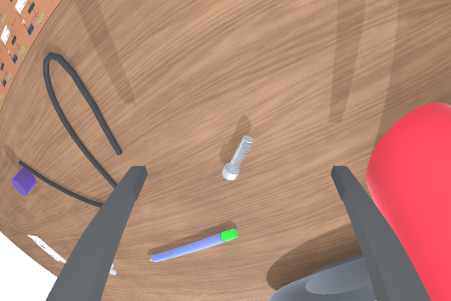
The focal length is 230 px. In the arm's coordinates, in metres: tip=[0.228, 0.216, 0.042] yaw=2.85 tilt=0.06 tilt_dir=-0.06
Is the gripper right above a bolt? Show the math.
Bolt: at (237, 159)
Going straight down, the gripper lands at: (240, 159)
Error right in the image ≈ -0.001 m
Error up in the image ≈ -0.001 m
Image right, in the arm's axes = (cos(yaw), sin(yaw)) = (cos(2.85), sin(2.85)) = (-0.958, 0.287)
Image up, in the arm's axes = (-sin(yaw), cos(yaw)) = (-0.287, -0.958)
Move = error right × image right + error up × image up = -0.001 × (-0.958, 0.287) + (-0.001) × (-0.287, -0.958) = (0.001, 0.001) m
New position = tip + move = (0.228, 0.216) + (0.001, 0.001) = (0.229, 0.217) m
Length of the move = √(0.001² + 0.001²) = 0.001 m
Lined up (within 0.02 m)? 0.001 < 0.02, so yes
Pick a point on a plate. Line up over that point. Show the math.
Plate: at (327, 289)
Going straight down, the gripper lands at: (240, 159)
Error right in the image ≈ 0.122 m
Error up in the image ≈ -0.239 m
Image right, in the arm's axes = (cos(yaw), sin(yaw)) = (cos(2.85), sin(2.85)) = (-0.958, 0.287)
Image up, in the arm's axes = (-sin(yaw), cos(yaw)) = (-0.287, -0.958)
Move = error right × image right + error up × image up = 0.122 × (-0.958, 0.287) + (-0.239) × (-0.287, -0.958) = (-0.048, 0.264) m
New position = tip + move = (0.228, 0.216) + (-0.048, 0.264) = (0.180, 0.480) m
Length of the move = √((-0.048)² + 0.264²) = 0.268 m
Lined up already (within 0.02 m)? 0.268 ≥ 0.02, so no
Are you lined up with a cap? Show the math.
Cap: at (24, 181)
Going straight down, the gripper lands at: (240, 159)
Error right in the image ≈ -0.212 m
Error up in the image ≈ -0.045 m
Image right, in the arm's axes = (cos(yaw), sin(yaw)) = (cos(2.85), sin(2.85)) = (-0.958, 0.287)
Image up, in the arm's axes = (-sin(yaw), cos(yaw)) = (-0.287, -0.958)
Move = error right × image right + error up × image up = -0.212 × (-0.958, 0.287) + (-0.045) × (-0.287, -0.958) = (0.216, -0.018) m
New position = tip + move = (0.228, 0.216) + (0.216, -0.018) = (0.444, 0.198) m
Length of the move = √(0.216² + (-0.018)²) = 0.217 m
Lined up (within 0.02 m)? 0.217 ≥ 0.02, so no
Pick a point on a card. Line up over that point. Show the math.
Card: at (47, 248)
Going straight down, the gripper lands at: (240, 159)
Error right in the image ≈ -0.359 m
Error up in the image ≈ -0.261 m
Image right, in the arm's axes = (cos(yaw), sin(yaw)) = (cos(2.85), sin(2.85)) = (-0.958, 0.287)
Image up, in the arm's axes = (-sin(yaw), cos(yaw)) = (-0.287, -0.958)
Move = error right × image right + error up × image up = -0.359 × (-0.958, 0.287) + (-0.261) × (-0.287, -0.958) = (0.419, 0.147) m
New position = tip + move = (0.228, 0.216) + (0.419, 0.147) = (0.647, 0.363) m
Length of the move = √(0.419² + 0.147²) = 0.444 m
Lined up already (within 0.02 m)? 0.444 ≥ 0.02, so no
